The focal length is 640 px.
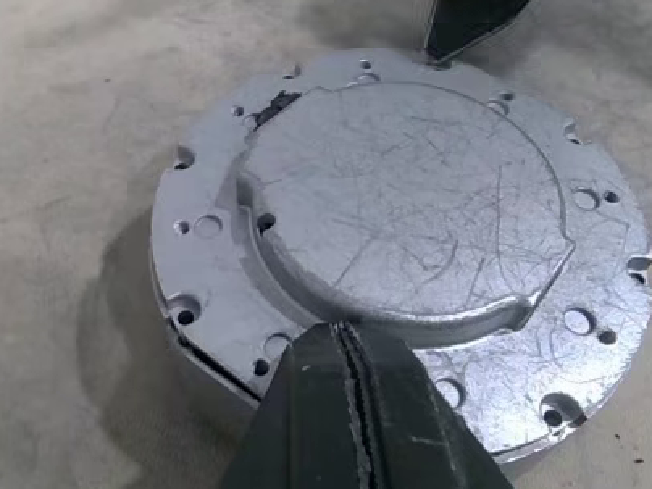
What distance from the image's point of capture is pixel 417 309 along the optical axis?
10.1 centimetres

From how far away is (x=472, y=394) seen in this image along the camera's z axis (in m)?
0.100

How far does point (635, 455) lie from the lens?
13.6 centimetres

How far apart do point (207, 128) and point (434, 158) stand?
0.148 ft

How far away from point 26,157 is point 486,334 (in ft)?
0.425

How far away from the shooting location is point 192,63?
198 millimetres

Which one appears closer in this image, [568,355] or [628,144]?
[568,355]

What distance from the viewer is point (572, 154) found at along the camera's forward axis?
5.04 inches

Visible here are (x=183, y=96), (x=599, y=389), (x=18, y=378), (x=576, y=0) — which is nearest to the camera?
(x=599, y=389)

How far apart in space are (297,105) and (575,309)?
0.064 m

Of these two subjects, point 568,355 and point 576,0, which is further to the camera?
point 576,0

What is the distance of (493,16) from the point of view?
16.0 cm

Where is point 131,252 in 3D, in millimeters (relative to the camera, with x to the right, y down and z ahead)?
(-47, 2, 152)

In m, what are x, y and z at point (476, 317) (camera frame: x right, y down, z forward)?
(0.024, 0.012, 0.103)

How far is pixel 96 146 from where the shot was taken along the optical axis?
173 mm

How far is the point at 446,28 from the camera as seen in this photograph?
0.163 metres

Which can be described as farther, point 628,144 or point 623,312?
point 628,144

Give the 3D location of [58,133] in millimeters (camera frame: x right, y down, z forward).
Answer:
(-74, -31, 175)

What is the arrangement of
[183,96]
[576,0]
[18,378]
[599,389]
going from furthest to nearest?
[576,0], [183,96], [18,378], [599,389]

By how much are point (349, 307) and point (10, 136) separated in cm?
12.4

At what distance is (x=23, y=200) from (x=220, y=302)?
0.274 ft

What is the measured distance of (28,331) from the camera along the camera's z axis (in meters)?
0.137

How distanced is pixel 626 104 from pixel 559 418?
14.2cm
